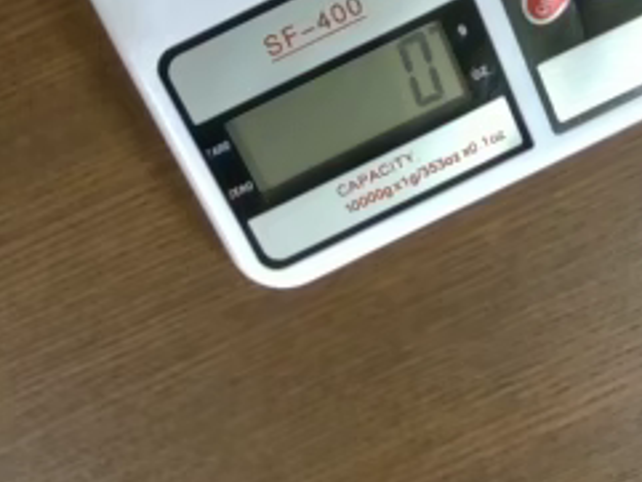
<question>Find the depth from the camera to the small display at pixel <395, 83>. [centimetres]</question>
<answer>19.0</answer>
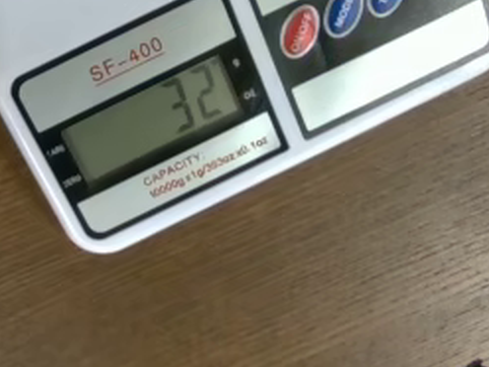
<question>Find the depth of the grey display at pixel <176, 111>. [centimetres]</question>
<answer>19.1</answer>
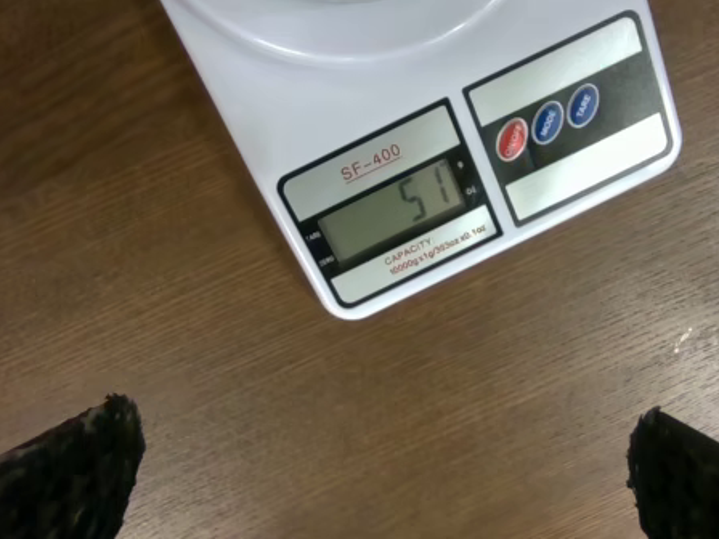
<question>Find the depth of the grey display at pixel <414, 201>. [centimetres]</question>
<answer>19.0</answer>
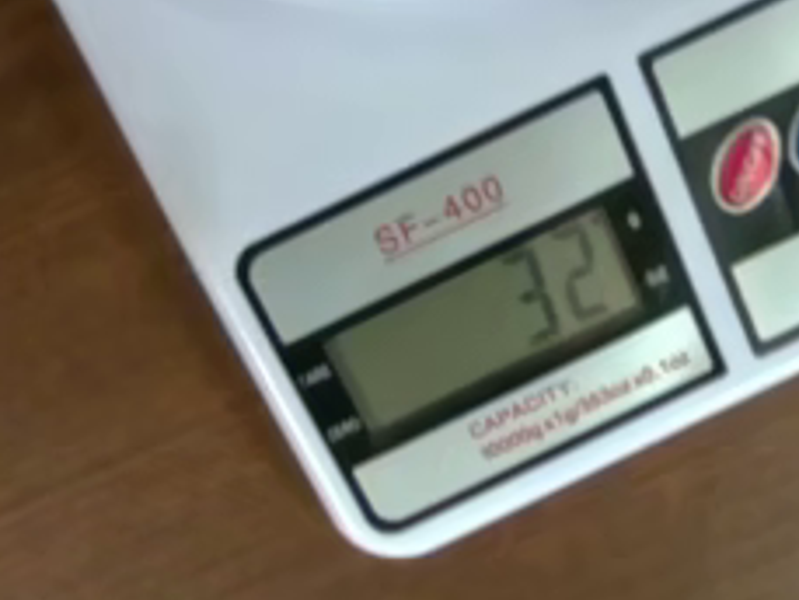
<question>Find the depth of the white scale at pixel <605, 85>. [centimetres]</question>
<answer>18.2</answer>
